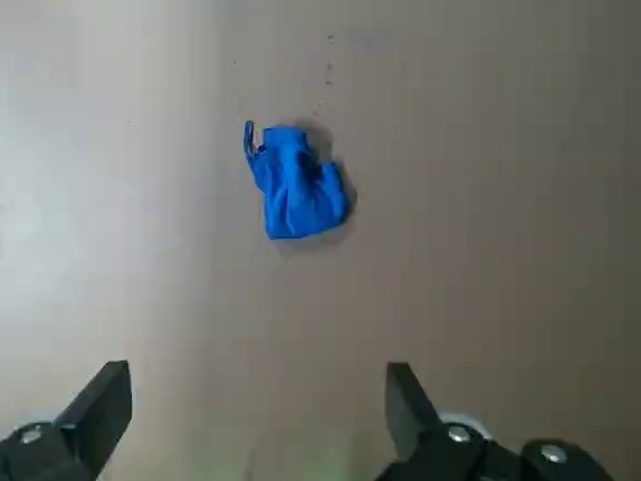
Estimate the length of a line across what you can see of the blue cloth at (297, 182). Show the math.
Actual size ≈ 13.8 cm
Edge pixels: (282, 127), (311, 233)
Apparent size = sqrt((311 - 282)^2 + (233 - 127)^2) = 110 px
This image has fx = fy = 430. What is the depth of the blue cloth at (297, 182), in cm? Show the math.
Depth = focal length * actual size / apparent size = 430 * 13.8 / 110 = 53.9 cm
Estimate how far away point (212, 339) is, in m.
0.60
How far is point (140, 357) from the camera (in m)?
0.61
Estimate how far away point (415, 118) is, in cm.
55.3
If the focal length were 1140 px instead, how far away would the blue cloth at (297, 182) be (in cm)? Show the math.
Depth = focal length * actual size / apparent size = 1140 * 13.8 / 110 = 143.0 cm
